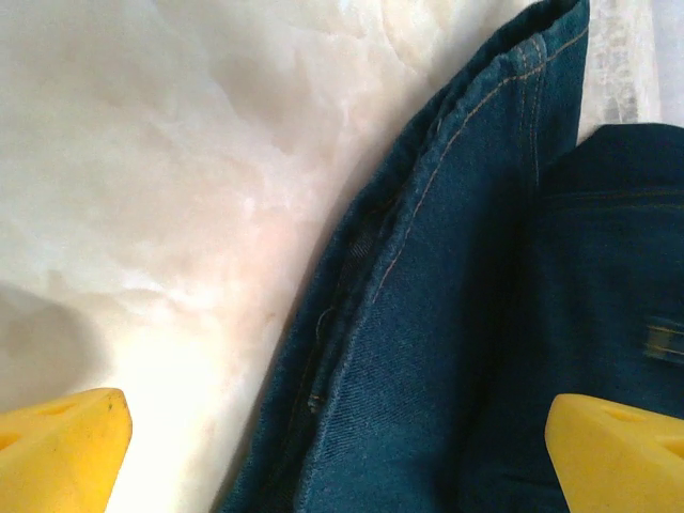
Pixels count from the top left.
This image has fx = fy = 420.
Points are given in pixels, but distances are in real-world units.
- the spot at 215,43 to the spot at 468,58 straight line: 136 mm
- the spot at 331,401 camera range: 135 mm
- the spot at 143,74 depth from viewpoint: 98 mm
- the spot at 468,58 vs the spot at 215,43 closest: the spot at 215,43
